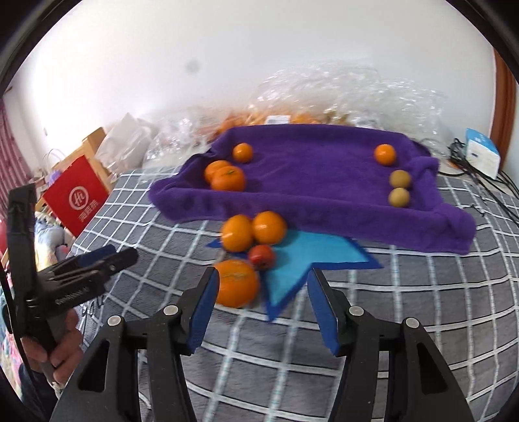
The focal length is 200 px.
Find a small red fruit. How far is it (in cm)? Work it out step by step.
Pixel: (262, 256)
Opposite edges: (247, 257), (275, 257)
Size in pixels = 275 − 247 = 28 px
Real size ≈ 2.4 cm
Distance = focal length × real size ÷ size in pixels = 200 × 2.4 ÷ 28 = 17.1 cm
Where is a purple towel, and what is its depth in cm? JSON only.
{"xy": [311, 175], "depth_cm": 25.5}
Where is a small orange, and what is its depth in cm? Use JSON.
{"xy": [385, 154], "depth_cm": 23.4}
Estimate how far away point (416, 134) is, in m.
0.291
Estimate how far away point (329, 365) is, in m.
0.107
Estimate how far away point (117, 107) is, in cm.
54.9
